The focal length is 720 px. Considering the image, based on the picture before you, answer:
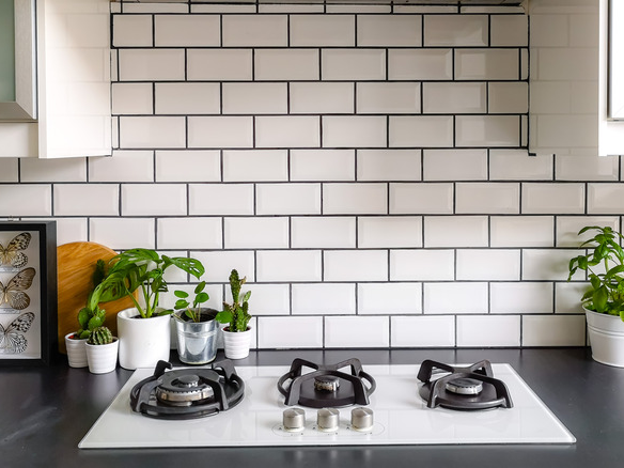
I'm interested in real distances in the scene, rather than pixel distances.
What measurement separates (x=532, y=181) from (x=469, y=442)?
82cm

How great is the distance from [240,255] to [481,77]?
2.49ft

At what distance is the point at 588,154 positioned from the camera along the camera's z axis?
1.46 meters

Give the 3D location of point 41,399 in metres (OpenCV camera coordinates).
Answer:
(-0.56, 0.34, 1.50)

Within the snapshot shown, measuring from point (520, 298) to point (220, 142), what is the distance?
0.87 metres

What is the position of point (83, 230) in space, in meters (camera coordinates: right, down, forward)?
(-0.58, -0.01, 1.83)

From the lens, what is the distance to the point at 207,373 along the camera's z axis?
4.98 feet

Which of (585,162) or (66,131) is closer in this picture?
(66,131)

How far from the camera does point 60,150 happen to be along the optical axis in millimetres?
1465

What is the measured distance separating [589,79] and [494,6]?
1.54 feet

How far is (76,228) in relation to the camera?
1833 millimetres

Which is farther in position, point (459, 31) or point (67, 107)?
point (459, 31)

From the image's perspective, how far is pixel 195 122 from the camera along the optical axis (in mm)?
1813

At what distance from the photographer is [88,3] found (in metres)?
1.63

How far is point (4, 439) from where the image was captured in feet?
4.21

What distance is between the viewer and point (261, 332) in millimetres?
1857

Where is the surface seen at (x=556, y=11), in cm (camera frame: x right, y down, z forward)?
(55, -50, 161)

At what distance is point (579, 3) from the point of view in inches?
58.1

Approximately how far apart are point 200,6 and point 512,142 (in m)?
0.86

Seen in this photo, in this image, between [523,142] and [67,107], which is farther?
[523,142]

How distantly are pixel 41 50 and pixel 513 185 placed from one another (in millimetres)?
1150
